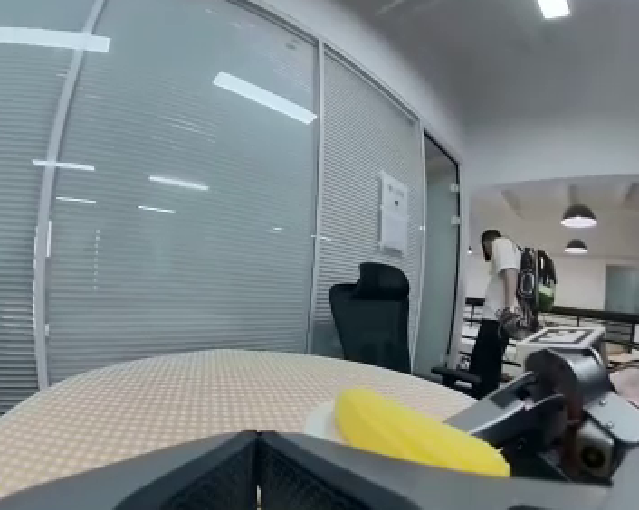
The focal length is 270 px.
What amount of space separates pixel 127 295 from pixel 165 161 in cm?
47.9

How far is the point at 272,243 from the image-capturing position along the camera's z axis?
1.14 m

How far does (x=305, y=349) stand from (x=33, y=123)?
54.41 inches

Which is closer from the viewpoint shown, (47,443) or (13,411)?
(47,443)

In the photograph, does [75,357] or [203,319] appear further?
[203,319]

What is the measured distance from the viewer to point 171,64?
2.809 ft

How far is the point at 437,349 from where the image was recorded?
2.51m

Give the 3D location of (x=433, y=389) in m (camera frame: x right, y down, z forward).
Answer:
(0.313, 0.337, 0.667)

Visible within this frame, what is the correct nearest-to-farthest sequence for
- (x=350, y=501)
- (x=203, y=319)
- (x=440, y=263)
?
1. (x=350, y=501)
2. (x=203, y=319)
3. (x=440, y=263)

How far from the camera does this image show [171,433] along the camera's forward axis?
1.048 feet

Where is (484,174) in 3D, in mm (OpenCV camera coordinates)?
(1674, -834, 2726)

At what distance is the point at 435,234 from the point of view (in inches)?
98.73

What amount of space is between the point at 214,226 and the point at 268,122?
54.4cm

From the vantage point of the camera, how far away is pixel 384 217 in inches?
66.95

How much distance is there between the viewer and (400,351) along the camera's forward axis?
1.32 metres

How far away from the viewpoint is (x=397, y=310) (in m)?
1.37

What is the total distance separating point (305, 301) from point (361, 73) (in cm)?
146.7

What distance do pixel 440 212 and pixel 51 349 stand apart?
289.7 cm

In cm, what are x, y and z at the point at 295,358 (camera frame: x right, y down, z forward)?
(-6.7, 33.5, 84.3)

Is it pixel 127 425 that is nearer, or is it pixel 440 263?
pixel 127 425

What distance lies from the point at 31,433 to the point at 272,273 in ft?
3.18

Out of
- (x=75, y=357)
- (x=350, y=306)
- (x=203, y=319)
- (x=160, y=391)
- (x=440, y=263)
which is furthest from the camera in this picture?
(x=440, y=263)

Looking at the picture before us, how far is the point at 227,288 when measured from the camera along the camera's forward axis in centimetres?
97.6
